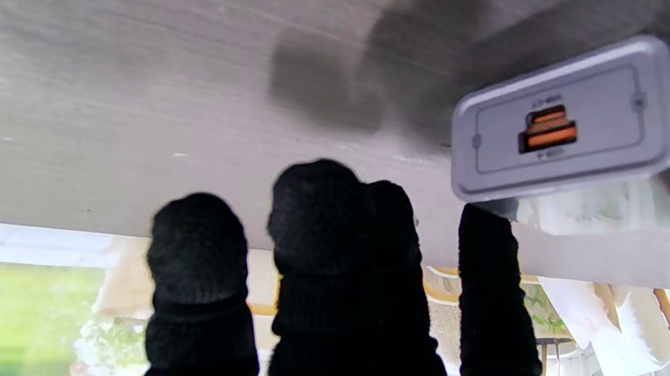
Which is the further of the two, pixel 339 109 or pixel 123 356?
pixel 123 356

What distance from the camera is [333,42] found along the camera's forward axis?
8.9 centimetres

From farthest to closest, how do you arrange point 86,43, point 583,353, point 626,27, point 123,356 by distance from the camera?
point 583,353 > point 123,356 > point 86,43 > point 626,27

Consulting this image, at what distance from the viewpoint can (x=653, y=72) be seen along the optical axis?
0.071m

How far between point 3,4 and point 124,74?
0.087 ft

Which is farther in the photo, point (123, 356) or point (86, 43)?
point (123, 356)

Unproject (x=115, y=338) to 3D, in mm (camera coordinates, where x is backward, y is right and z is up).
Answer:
(-397, -203, -141)

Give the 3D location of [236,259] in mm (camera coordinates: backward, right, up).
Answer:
(-100, -23, -17)

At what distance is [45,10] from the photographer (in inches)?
3.45

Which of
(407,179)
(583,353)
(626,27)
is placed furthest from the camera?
(583,353)

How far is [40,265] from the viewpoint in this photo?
40.0 cm

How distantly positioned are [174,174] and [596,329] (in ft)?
2.510

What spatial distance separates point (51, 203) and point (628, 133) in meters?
0.304

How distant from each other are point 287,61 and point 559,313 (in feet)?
2.346

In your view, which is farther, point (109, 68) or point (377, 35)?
point (109, 68)

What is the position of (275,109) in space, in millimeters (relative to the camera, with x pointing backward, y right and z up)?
(-121, -17, 23)

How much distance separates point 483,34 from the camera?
8.2cm

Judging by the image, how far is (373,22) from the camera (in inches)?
3.21

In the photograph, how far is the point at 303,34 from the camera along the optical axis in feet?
0.287

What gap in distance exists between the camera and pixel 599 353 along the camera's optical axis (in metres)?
0.659

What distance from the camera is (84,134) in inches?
6.03

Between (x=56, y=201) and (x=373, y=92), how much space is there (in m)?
0.240

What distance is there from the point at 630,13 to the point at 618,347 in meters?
0.829
